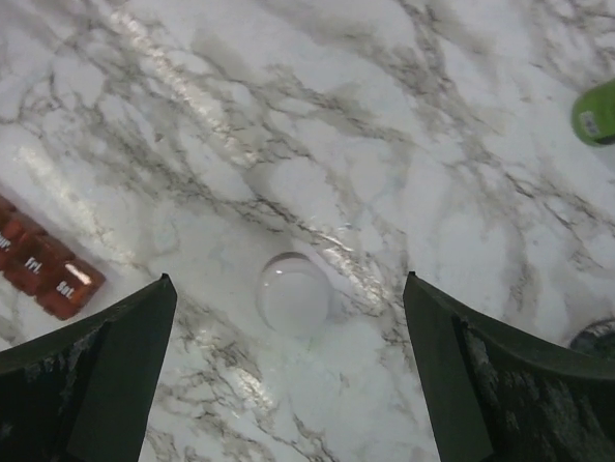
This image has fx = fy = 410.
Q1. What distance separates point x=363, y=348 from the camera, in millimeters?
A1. 330 mm

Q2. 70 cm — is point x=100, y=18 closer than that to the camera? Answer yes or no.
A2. yes

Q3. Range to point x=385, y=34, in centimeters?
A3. 32.6 cm

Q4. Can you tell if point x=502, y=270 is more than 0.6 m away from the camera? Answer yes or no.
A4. no

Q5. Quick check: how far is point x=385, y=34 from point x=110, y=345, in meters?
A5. 0.313 m

